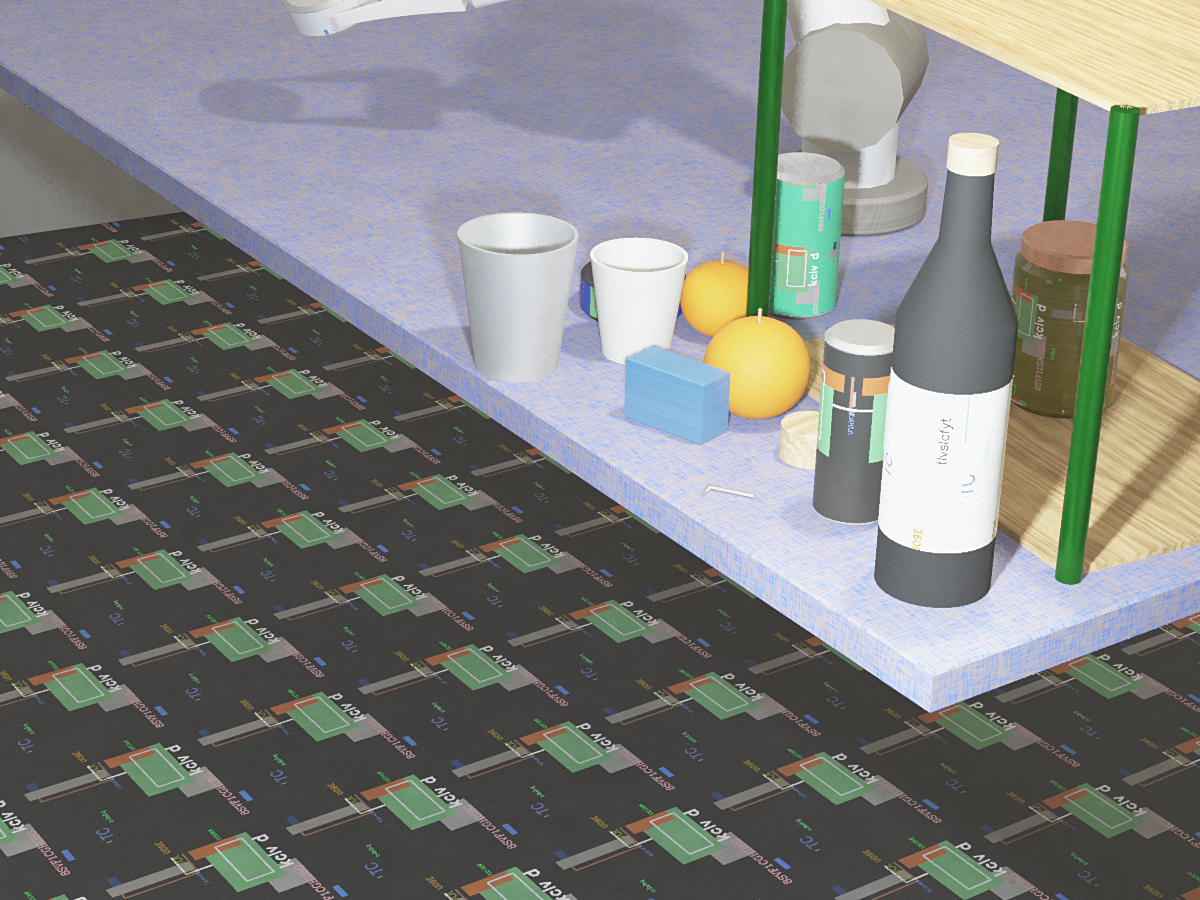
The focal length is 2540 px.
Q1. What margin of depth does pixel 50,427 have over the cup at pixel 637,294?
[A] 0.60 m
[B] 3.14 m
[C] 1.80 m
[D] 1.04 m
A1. C

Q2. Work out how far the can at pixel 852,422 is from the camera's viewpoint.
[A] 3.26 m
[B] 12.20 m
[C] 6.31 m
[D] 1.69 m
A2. D

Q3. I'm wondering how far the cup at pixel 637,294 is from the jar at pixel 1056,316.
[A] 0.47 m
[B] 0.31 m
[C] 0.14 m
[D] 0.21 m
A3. B

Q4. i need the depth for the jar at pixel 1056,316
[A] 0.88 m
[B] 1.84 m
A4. B

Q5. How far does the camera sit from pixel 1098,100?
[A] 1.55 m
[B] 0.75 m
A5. A

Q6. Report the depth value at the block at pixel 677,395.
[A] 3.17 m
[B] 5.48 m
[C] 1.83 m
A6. C

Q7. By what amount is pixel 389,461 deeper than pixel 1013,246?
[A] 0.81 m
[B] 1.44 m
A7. B

